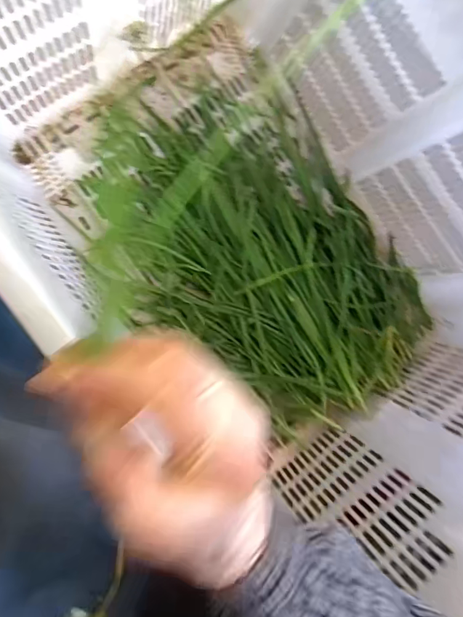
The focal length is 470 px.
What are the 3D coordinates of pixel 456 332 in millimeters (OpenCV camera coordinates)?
(332, 34, 717)

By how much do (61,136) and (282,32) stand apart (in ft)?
1.08

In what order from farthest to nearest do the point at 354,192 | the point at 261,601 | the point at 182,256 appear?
the point at 354,192
the point at 182,256
the point at 261,601

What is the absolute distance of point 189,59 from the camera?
660 mm

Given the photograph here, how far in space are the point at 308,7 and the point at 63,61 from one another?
303 mm

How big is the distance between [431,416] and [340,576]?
404mm

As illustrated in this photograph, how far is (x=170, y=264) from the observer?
0.63 meters

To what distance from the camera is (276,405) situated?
697mm

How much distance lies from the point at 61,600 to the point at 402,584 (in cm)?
33.1

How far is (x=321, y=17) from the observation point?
56.0cm

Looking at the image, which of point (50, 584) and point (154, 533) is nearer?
point (154, 533)

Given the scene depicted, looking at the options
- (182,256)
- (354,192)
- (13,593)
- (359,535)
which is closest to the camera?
(13,593)

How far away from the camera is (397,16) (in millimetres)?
472

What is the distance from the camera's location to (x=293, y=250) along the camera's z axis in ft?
2.17

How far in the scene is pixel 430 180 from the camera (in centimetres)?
58.7

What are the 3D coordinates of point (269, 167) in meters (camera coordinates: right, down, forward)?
(0.054, -0.206, 0.679)

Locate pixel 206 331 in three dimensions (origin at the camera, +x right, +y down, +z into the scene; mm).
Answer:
(-36, 32, 663)

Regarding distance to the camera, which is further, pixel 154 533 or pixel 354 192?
pixel 354 192

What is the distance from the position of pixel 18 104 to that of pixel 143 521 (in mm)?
550

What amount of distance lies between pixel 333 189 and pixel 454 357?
0.30 metres

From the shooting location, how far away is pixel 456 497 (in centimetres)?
49.2

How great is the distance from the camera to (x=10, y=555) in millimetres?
247
